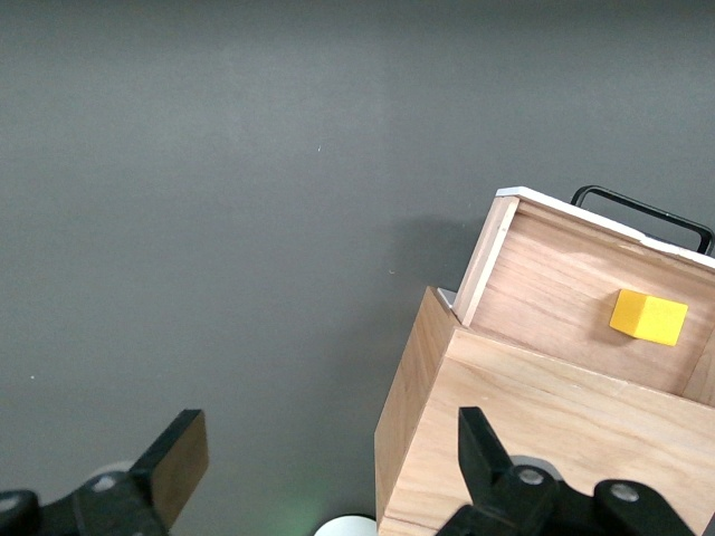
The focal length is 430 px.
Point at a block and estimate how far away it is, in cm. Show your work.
Location: (649, 316)
Edges: (642, 339), (653, 296)
Span in the image = √((653 - 642)² + (339 - 296)²) = 44 px
True span ≈ 4.9 cm
Depth = focal length × true span / span in the image = 430 × 4.9 / 44 = 47.9 cm
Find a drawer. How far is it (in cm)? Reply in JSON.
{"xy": [558, 290], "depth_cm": 51.9}
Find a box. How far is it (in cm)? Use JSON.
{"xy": [536, 424], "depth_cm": 45.4}
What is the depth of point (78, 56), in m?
0.60
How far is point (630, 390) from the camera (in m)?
0.45
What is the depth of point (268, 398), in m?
0.69
